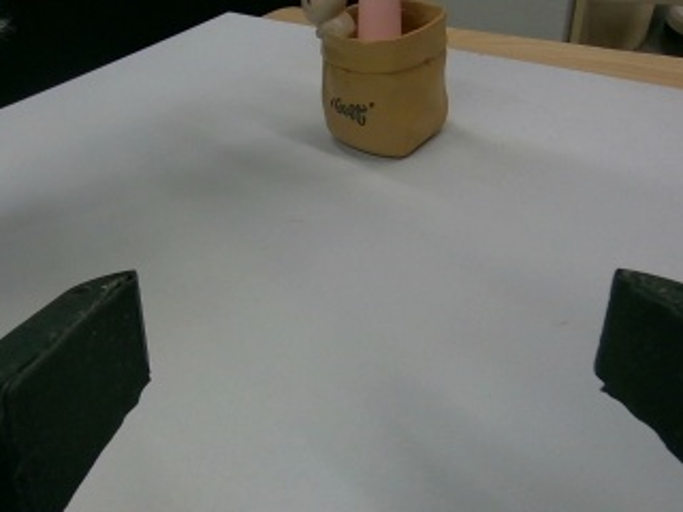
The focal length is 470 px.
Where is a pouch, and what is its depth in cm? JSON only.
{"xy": [385, 97], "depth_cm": 27.3}
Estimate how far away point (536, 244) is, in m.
0.23
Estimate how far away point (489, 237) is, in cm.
23.4
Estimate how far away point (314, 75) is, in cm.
43.0
